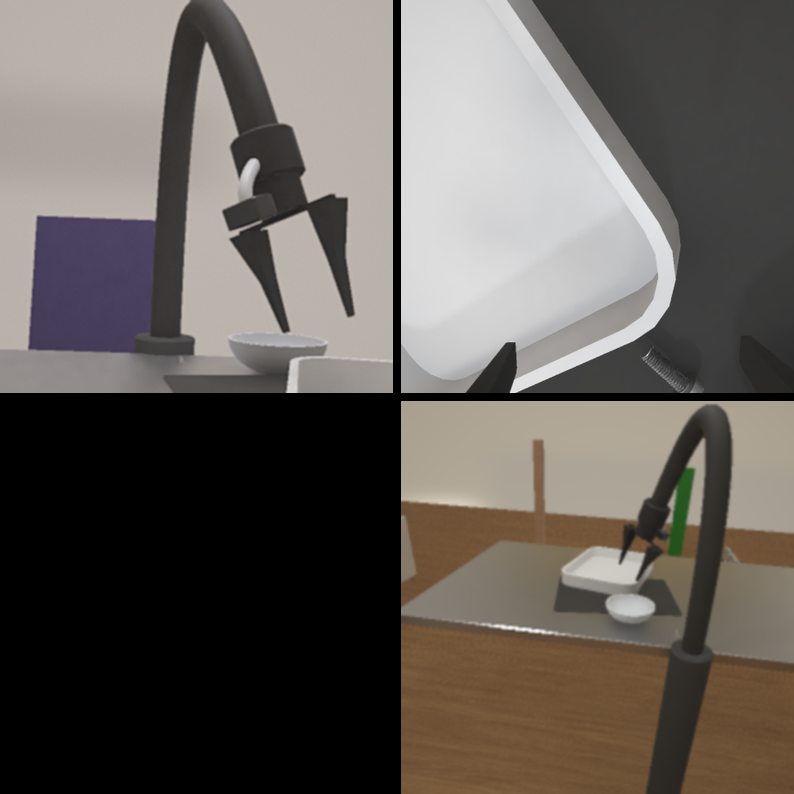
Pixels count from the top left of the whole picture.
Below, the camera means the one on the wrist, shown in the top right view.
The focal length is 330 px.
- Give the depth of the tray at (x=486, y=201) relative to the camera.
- The depth is 203 millimetres.
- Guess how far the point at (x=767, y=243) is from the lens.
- Close to 163 millimetres.
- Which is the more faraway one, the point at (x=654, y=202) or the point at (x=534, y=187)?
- The point at (x=534, y=187) is further.
